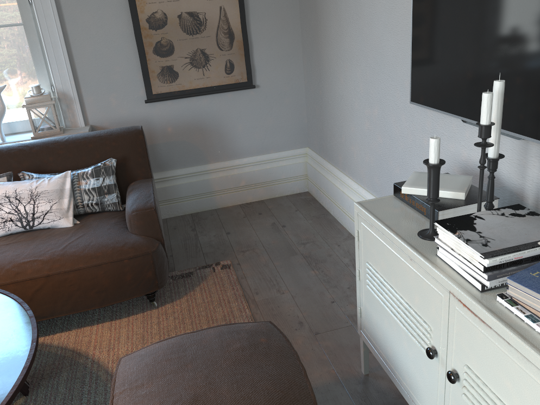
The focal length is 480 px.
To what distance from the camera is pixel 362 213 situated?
1652 mm

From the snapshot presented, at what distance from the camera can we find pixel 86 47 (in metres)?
3.15

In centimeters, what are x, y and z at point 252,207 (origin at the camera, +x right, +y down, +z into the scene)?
(-13, 4, 369)

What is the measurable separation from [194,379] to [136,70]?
2.44 metres

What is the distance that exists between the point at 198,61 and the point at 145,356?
2.31 metres

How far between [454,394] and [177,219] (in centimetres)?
265

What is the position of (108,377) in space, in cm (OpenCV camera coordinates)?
(-70, 75, 209)

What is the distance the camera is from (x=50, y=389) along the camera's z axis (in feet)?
6.74

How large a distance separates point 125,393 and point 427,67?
1.63 meters

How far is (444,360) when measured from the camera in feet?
4.25

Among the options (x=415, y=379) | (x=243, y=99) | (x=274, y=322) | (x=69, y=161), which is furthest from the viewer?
(x=243, y=99)

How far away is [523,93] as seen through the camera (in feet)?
4.86

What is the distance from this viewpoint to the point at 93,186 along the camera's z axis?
267cm

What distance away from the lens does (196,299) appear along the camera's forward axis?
2584 millimetres

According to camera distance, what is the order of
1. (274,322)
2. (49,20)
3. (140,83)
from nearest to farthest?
(274,322)
(49,20)
(140,83)

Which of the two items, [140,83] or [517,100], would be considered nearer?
[517,100]

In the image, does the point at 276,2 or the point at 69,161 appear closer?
the point at 69,161

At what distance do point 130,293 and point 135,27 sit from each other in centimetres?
178

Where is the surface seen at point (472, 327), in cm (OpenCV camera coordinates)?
(48, 29, 114)

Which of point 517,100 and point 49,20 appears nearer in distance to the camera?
point 517,100

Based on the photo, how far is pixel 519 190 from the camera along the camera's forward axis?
64.4 inches

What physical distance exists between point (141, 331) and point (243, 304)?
518 millimetres

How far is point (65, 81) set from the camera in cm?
317
